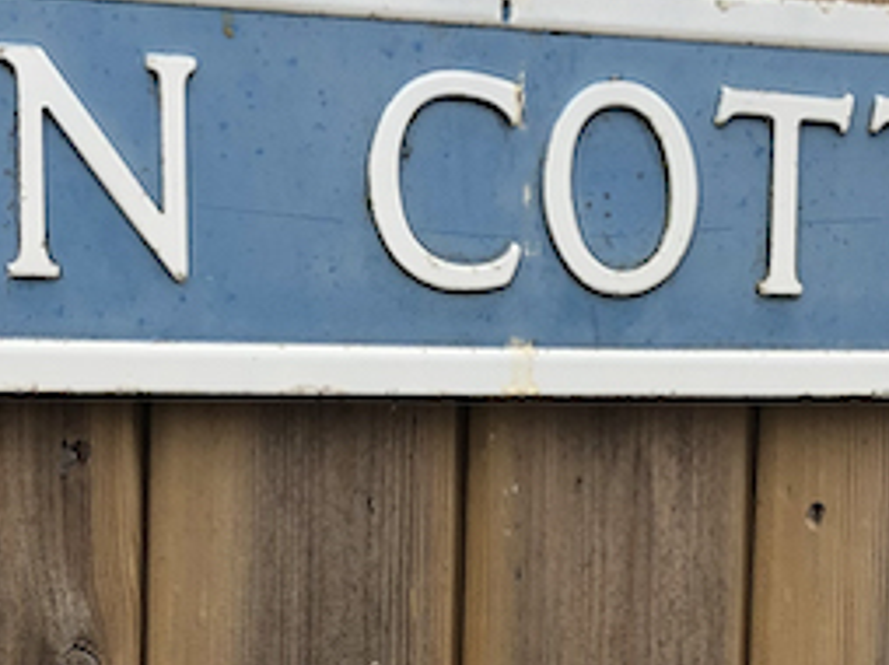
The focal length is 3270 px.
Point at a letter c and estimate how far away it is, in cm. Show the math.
Location: (393, 180)
Edge pixels: (435, 64), (435, 292)
Size in pixels = 292 − 64 = 228 px
True size ≈ 7.7 cm
Depth = focal length × true size ÷ size in pixels = 3270 × 7.7 ÷ 228 = 110.4 cm
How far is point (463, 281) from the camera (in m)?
1.112
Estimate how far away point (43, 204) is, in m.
1.052
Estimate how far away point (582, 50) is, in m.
1.123
